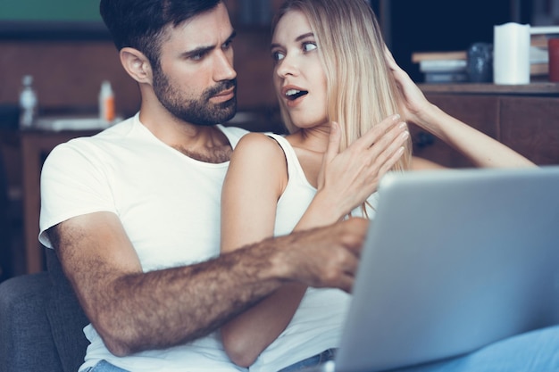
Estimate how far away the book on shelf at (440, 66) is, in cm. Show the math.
Opposite edges: (419, 66), (466, 66)
Real span ≈ 11.9 cm
Apparent span = 466 − 419 = 47 px
Focal length ≈ 1200 px
Depth = focal length × real span / apparent span = 1200 × 11.9 / 47 = 303.8 cm
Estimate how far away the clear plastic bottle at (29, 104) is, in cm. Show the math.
Opposite edges: (28, 74), (28, 127)
Real span ≈ 20.1 cm
Apparent span = 127 − 74 = 53 px
Depth = focal length × real span / apparent span = 1200 × 20.1 / 53 = 455.1 cm
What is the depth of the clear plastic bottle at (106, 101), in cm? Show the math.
Opposite edges: (106, 80), (108, 122)
Real span ≈ 15.8 cm
Apparent span = √((108 − 106)² + (122 − 80)²) = 42 px
Depth = focal length × real span / apparent span = 1200 × 15.8 / 42 = 451.4 cm
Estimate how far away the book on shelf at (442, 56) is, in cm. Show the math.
Opposite edges: (411, 57), (466, 56)
Real span ≈ 14.1 cm
Apparent span = √((466 − 411)² + (57 − 56)²) = 55 px
Depth = focal length × real span / apparent span = 1200 × 14.1 / 55 = 307.6 cm
